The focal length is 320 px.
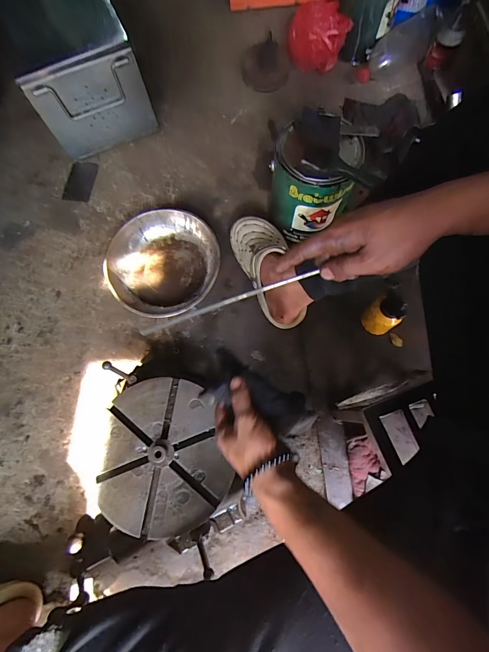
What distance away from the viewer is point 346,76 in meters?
0.982

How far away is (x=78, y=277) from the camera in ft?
2.649

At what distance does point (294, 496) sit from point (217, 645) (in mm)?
180

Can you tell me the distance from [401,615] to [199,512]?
34.9cm

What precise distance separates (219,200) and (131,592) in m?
0.836

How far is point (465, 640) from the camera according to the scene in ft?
0.706

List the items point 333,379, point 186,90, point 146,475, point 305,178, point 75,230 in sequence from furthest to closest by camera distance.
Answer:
point 186,90 → point 75,230 → point 333,379 → point 305,178 → point 146,475

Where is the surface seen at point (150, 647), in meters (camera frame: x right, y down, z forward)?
(-0.111, 0.378, 0.382)

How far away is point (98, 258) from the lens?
0.820m

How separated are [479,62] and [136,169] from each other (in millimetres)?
882

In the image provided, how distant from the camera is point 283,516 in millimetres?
295

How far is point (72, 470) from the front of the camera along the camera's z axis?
661mm

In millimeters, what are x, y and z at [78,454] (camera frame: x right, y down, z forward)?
(-341, 264, 669)

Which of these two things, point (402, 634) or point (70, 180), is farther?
point (70, 180)

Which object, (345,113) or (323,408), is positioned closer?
(323,408)

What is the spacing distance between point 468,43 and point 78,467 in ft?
4.236

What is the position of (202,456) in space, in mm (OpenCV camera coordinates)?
(-69, 216, 538)

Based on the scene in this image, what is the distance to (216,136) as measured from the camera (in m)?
0.949

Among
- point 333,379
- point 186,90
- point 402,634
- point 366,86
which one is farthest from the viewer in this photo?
point 186,90

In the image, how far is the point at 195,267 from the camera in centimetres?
78.7

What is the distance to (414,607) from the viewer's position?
0.757ft

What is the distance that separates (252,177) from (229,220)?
0.457ft

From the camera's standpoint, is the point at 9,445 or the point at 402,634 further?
the point at 9,445
